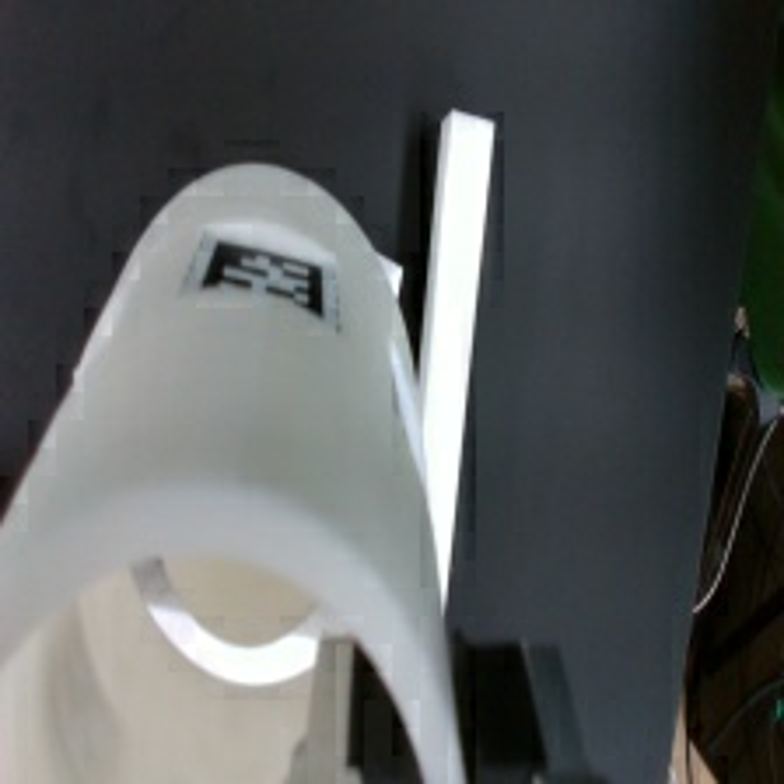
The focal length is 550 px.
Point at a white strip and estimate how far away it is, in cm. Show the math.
Location: (467, 141)
Opposite edges: (422, 353), (471, 358)
Size in pixels = sqrt((471 - 422)**2 + (358 - 353)**2) = 49 px
True size ~ 2.4 cm
Depth = focal length * true size / size in pixels = 550 * 2.4 / 49 = 26.9 cm
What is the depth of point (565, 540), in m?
0.312
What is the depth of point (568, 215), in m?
0.295
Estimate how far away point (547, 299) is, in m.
0.298
